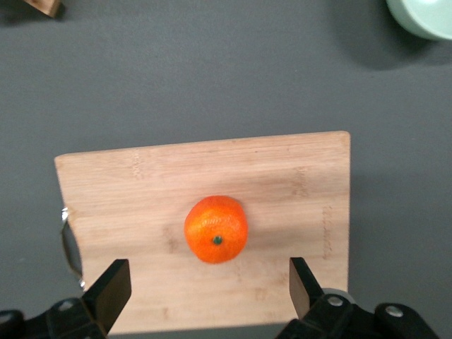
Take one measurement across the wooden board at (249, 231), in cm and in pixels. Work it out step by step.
Actual size ≈ 32.8 cm
Edge pixels: (78, 245), (348, 223)
Size in pixels = √((348 - 78)² + (245 - 223)²) = 271 px
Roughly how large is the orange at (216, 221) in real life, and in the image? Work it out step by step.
Actual size ≈ 7.0 cm
Edge pixels: (216, 195), (216, 263)
Size in pixels = 263 - 195 = 68 px
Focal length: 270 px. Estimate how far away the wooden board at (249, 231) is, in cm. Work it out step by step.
Depth = focal length · actual size / size in pixels = 270 · 32.8 / 271 = 32.7 cm
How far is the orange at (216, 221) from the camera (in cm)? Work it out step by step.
Depth = focal length · actual size / size in pixels = 270 · 7.0 / 68 = 27.8 cm
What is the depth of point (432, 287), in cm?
35.7
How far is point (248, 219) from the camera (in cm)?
32.4
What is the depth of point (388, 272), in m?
0.35
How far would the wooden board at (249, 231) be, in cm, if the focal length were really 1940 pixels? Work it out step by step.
Depth = focal length · actual size / size in pixels = 1940 · 32.8 / 271 = 234.8 cm
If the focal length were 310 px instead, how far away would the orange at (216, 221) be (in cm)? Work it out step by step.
Depth = focal length · actual size / size in pixels = 310 · 7.0 / 68 = 31.9 cm
